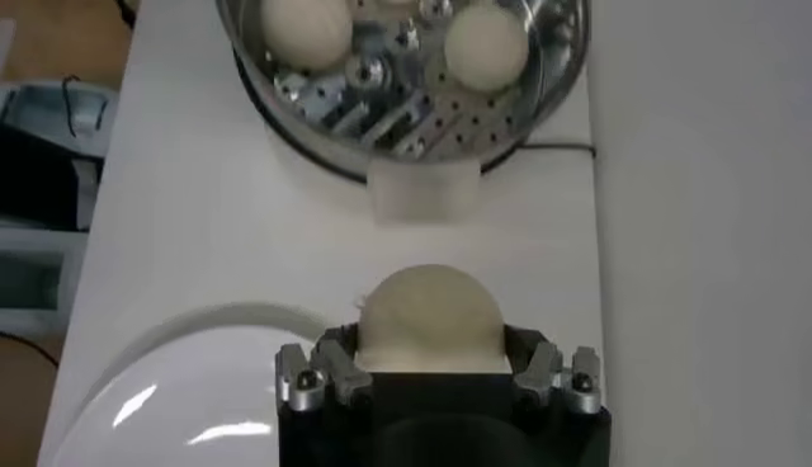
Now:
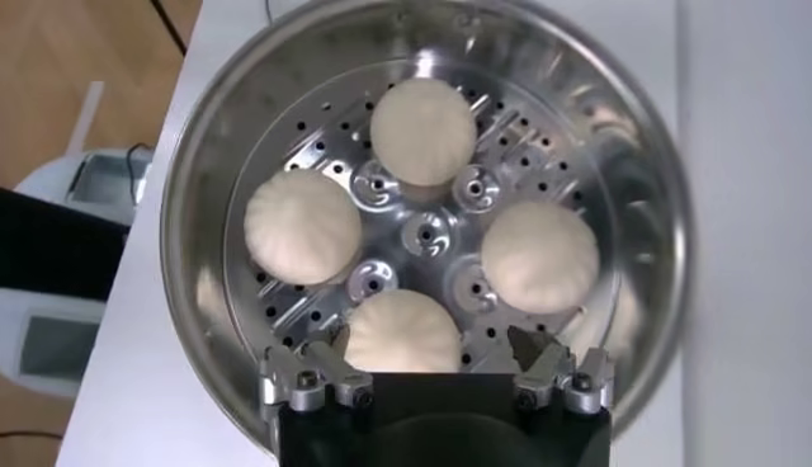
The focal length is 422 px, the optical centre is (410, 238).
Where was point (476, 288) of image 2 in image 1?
[442, 77]
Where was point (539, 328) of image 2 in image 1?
[490, 103]
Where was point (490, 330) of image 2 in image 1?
[454, 104]
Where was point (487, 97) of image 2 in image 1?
out of view
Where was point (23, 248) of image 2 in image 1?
out of view
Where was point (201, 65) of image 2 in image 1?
out of view
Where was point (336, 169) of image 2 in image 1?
out of view
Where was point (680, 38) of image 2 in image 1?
out of view
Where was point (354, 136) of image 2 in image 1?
out of view
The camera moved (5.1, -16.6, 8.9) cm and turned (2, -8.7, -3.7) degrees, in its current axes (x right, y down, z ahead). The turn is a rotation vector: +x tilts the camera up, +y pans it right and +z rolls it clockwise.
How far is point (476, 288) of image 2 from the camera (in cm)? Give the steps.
Match in image 1: (442, 77)
Lens distortion: small
Without the rotation = (442, 77) rotated by (-2, 8.7, 3.7) degrees = (517, 94)
Disparity in y = 94 - 288 = -194 px
Pixels from centre = 94 - 238 = -144 px
Depth = (focal length * move down - pixels from centre * move ahead) / disparity = (422 * (-16.6) - (-144) * 8.9) / (-194) = (-7005.2 - (-1281.6)) / (-194) = -5723.6 / (-194) = 29.5 cm
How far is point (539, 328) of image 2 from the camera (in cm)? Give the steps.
Match in image 1: (490, 103)
Lens distortion: small
Without the rotation = (490, 103) rotated by (-2, 8.7, 3.7) degrees = (566, 121)
Disparity in y = 121 - 328 = -207 px
Pixels from centre = 121 - 238 = -117 px
Depth = (focal length * move down - pixels from centre * move ahead) / disparity = (422 * (-16.6) - (-117) * 8.9) / (-207) = (-7005.2 - (-1041.3)) / (-207) = -5963.9 / (-207) = 28.8 cm
